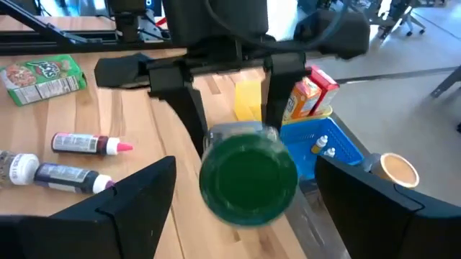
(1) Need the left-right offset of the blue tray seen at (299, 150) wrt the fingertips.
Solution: Right 13.3 centimetres
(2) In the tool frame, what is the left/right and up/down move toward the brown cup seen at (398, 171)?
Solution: Right 24.0 centimetres / down 12.6 centimetres
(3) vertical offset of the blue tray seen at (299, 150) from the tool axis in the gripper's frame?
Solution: Down 15.9 centimetres
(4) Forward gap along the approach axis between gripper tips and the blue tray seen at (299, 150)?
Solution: 34.8 centimetres
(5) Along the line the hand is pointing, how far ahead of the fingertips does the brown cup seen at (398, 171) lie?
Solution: 20.6 centimetres
